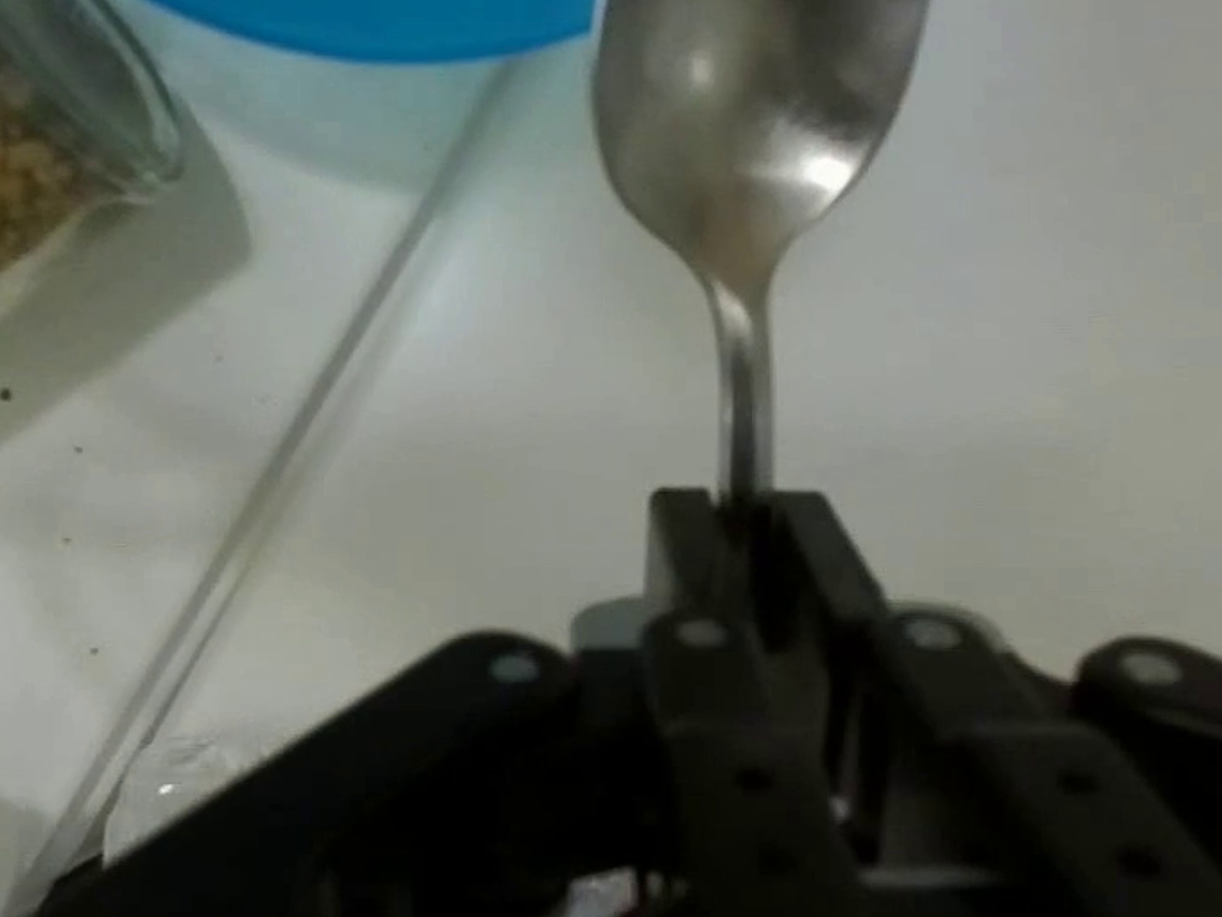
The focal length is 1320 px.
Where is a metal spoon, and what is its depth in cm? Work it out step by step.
Pixel: (772, 27)
Edge pixels: (591, 87), (877, 147)
Size in pixels = √((877 - 591)² + (147 - 87)²) = 292 px
True size ≈ 3.7 cm
Distance from the camera = focal length × true size / size in pixels = 1320 × 3.7 / 292 = 16.7 cm
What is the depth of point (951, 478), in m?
0.285
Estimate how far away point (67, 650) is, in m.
0.276
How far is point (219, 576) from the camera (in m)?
0.268
